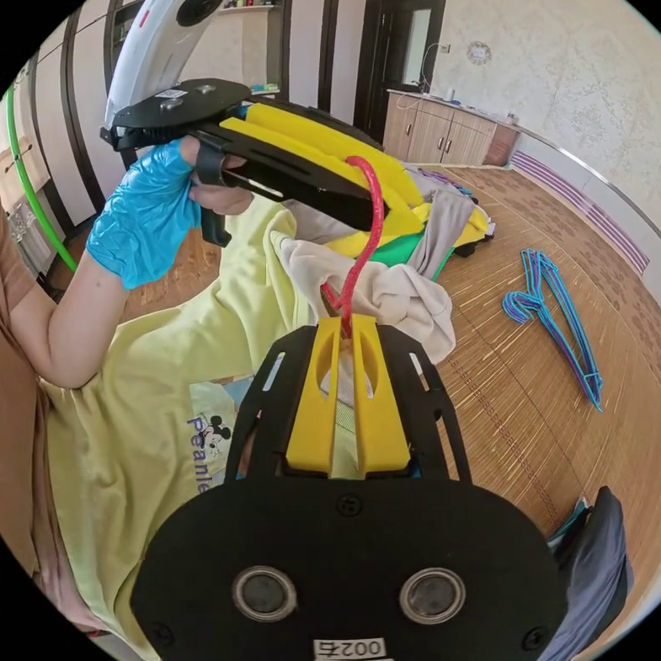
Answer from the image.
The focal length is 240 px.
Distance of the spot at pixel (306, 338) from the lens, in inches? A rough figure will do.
4 inches
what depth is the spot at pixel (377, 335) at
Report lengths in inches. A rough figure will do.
4 inches
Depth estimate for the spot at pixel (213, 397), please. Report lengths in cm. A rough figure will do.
34 centimetres
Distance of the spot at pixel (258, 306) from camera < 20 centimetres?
no
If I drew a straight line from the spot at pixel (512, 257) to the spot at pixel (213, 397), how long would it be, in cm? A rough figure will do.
88 centimetres
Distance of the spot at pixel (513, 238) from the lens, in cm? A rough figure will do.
67 centimetres
